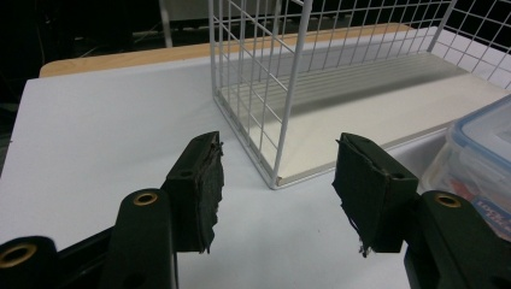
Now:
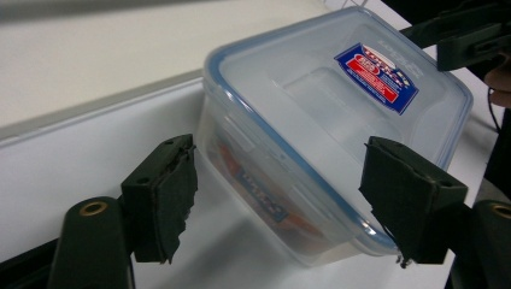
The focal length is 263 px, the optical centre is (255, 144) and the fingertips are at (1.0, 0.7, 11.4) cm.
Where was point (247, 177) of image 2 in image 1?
[482, 204]
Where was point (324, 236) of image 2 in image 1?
out of view
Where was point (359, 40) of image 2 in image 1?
out of view
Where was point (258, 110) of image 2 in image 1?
[499, 154]
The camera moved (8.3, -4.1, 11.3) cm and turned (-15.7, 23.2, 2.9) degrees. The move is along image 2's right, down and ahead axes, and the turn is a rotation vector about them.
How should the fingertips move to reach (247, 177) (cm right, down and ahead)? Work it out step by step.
Same point in image 1: (482, 204)
Lens distortion: small
Without the rotation = (482, 204) rotated by (15.7, -23.2, -2.9) degrees = (337, 119)
Parallax in x = 337 - 247 = 90 px
Pixels from centre = 337 - 255 = 82 px
Depth = (focal length * move right - pixels from centre * move ahead) / parallax = (263 * 8.3 - 82 * 11.3) / 90 = (2182.9 - 926.6) / 90 = 1256.3 / 90 = 14.0 cm
Right of the camera = (x - centre x) * depth / focal length = (247 - 255) * 14.0 / 263 = -0.4 cm
Down from the camera = (y - centre y) * depth / focal length = (177 - 144) * 14.0 / 263 = 1.8 cm
Offset = (right, down, depth) - fingertips = (-0.4, 1.8, 14.0) - (1.0, 0.7, 11.4) = (-1.4, 1.1, 2.6) cm
Between the fingers? no
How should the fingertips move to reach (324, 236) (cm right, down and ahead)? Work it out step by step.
Same point in image 1: out of view, so can't triangulate
Estimated depth: about 12.0 cm
Right of the camera = (x - centre x) * depth / focal length = (324 - 255) * 12.0 / 263 = 3.1 cm
Down from the camera = (y - centre y) * depth / focal length = (236 - 144) * 12.0 / 263 = 4.2 cm
Offset = (right, down, depth) - fingertips = (3.1, 4.2, 12.0) - (1.0, 0.7, 11.4) = (2.1, 3.5, 0.6) cm
Between the fingers? no
